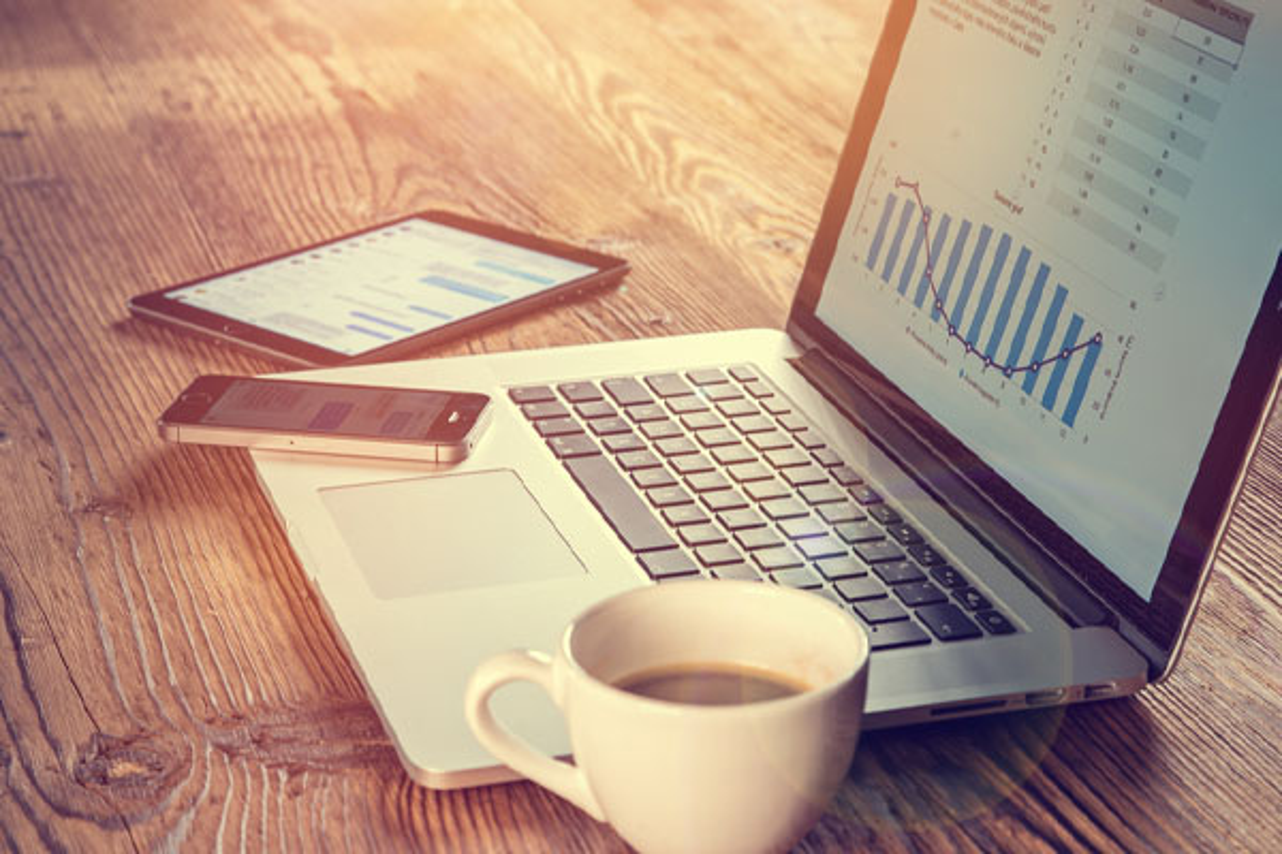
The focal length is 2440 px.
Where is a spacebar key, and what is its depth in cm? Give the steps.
Pixel: (620, 504)
Edges: (577, 460), (661, 547)
Span in pixels = √((661 - 577)² + (547 - 460)²) = 121 px
Real span ≈ 4.5 cm
Depth = focal length × real span / span in pixels = 2440 × 4.5 / 121 = 90.7 cm
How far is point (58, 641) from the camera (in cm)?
86.0
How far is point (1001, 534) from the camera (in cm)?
89.7
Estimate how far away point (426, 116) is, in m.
1.415
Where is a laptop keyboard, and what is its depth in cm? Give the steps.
Pixel: (748, 498)
Edges: (518, 387), (1013, 630)
Span in pixels = √((1013 - 518)² + (630 - 387)²) = 551 px
Real span ≈ 20.9 cm
Depth = focal length × real span / span in pixels = 2440 × 20.9 / 551 = 92.6 cm
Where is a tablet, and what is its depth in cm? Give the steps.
Pixel: (381, 289)
Edges: (133, 310), (620, 259)
Span in pixels = √((620 - 133)² + (310 - 259)²) = 490 px
Real span ≈ 22.8 cm
Depth = focal length × real span / span in pixels = 2440 × 22.8 / 490 = 113.5 cm
